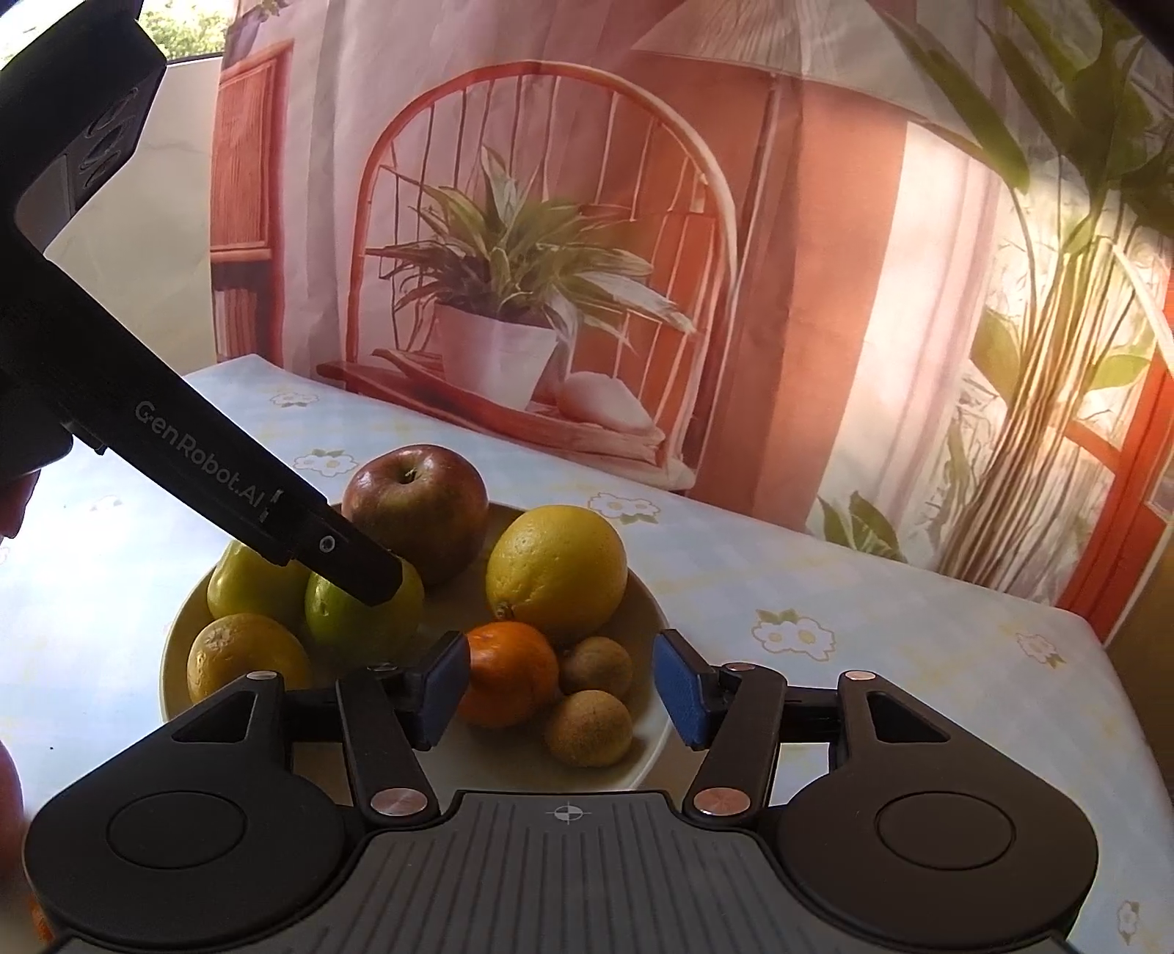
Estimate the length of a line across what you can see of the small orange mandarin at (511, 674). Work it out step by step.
Actual size: about 3.5 cm
Endpoints: (505, 728), (517, 622)
Apparent size = sqrt((517 - 505)^2 + (728 - 622)^2) = 107 px
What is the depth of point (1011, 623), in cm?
27.1
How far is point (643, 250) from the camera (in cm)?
40.5
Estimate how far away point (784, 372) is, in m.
0.410
